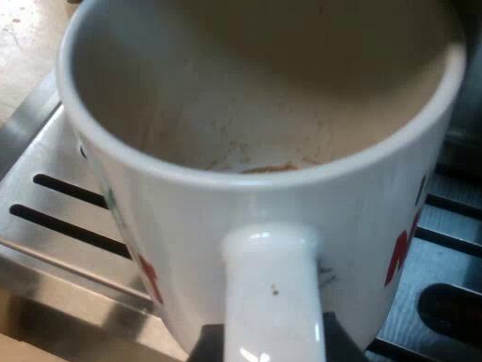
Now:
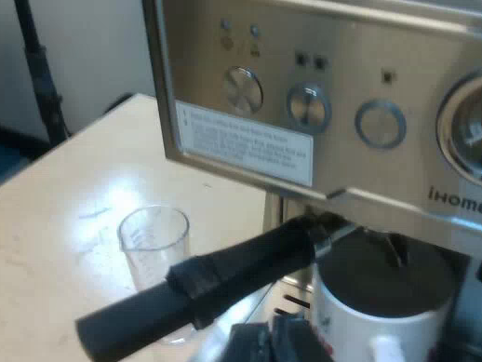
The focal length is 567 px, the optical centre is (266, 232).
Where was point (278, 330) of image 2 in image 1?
on the gripper
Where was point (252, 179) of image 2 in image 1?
out of view
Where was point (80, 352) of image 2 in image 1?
out of view
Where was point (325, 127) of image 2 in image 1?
out of view
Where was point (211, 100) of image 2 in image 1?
out of view
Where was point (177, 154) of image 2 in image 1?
out of view
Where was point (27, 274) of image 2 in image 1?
out of view
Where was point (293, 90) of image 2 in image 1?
out of view
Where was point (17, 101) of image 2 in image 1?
out of view
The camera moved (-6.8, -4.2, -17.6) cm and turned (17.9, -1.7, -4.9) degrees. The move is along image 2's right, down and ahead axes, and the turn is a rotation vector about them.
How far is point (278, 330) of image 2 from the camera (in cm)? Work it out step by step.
Same point in image 1: it moves with the camera, so can't triangulate
Estimated depth ~ 10.9 cm
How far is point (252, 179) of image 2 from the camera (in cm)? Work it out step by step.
Same point in image 1: out of view, so can't triangulate
Estimated depth ~ 26.6 cm
